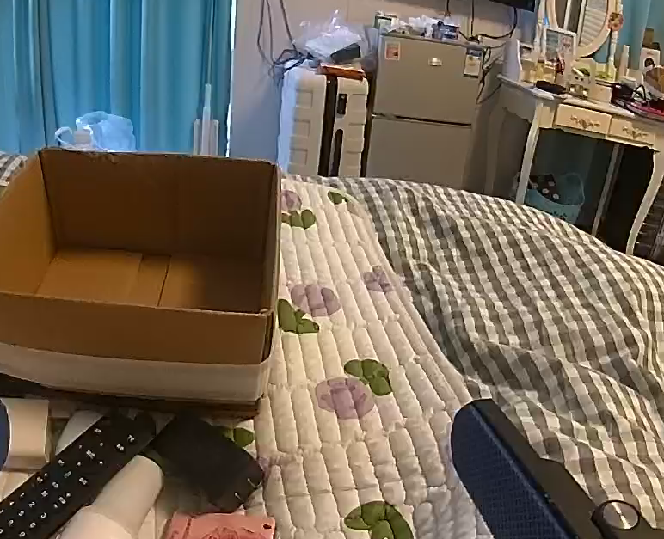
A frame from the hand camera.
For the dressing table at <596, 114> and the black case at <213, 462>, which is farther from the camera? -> dressing table
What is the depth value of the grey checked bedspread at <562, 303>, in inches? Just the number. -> 18.3
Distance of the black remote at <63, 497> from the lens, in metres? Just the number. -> 0.267
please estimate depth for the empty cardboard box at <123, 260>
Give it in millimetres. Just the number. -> 473
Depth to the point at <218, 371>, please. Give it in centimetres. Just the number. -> 33.0
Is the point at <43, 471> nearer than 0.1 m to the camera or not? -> no
